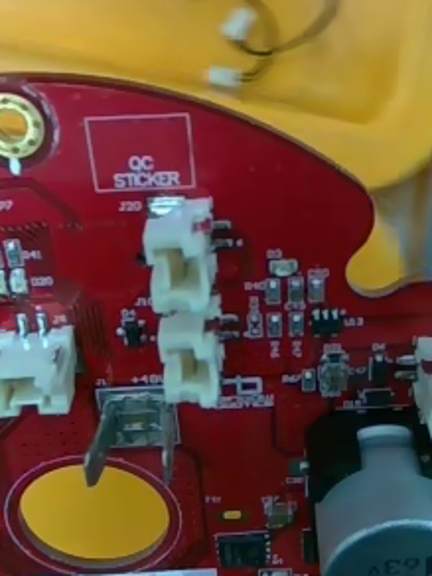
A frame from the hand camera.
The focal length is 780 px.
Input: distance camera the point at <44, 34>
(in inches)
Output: Close to 8.8 inches.
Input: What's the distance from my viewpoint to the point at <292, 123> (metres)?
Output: The camera is 0.174 metres from the point at <292, 123>.
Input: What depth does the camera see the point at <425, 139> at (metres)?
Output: Maybe 0.178 metres.
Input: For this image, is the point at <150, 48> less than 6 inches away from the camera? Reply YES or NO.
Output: NO.
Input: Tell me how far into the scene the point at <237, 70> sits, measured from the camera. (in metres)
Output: About 0.230 metres.
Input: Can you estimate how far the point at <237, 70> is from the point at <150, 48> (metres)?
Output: 0.026 metres
